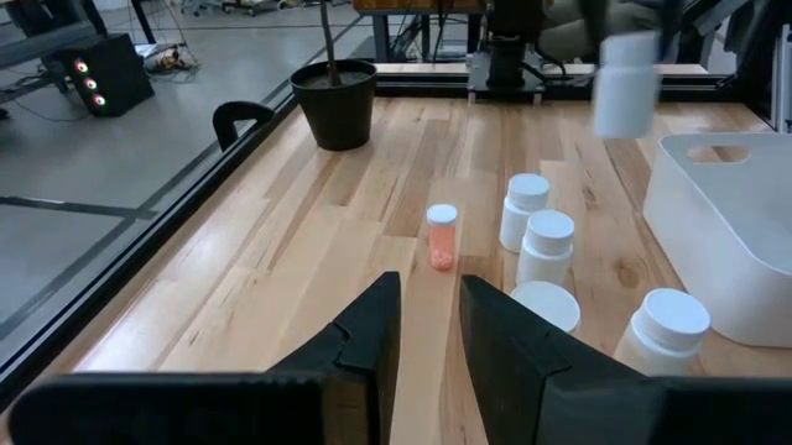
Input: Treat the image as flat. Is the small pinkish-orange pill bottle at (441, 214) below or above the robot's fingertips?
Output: In the image, the small pinkish-orange pill bottle at (441, 214) is above the robot's fingertips.
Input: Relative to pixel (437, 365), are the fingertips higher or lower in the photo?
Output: In the photo, the fingertips appear higher than pixel (437, 365).
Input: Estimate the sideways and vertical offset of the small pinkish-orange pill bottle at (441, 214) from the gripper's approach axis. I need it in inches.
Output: The gripper should go 1.0 in to the right and 2.1 in down.
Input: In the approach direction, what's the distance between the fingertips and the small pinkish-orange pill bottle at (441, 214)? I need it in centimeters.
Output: Roughly 23.5 cm.
